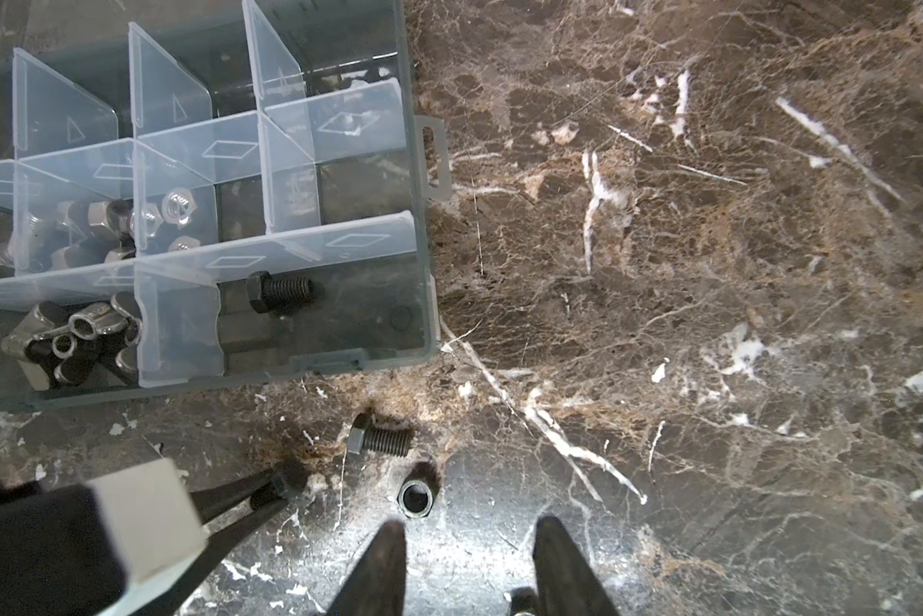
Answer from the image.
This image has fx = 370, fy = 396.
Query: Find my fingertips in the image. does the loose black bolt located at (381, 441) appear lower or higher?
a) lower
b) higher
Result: b
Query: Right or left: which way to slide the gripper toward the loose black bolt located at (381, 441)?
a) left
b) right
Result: a
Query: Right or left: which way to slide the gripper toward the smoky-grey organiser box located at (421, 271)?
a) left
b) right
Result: a
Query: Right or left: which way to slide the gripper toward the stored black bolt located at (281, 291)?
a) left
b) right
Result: a
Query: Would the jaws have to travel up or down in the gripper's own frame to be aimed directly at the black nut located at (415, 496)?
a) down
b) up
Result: a
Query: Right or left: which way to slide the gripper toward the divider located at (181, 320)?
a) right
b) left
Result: b
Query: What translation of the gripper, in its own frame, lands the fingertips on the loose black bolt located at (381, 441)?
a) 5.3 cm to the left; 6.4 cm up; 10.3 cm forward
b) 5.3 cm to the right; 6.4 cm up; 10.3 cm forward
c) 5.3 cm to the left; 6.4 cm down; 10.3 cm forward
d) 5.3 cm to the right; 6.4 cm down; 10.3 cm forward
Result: c
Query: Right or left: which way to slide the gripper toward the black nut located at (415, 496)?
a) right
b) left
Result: b
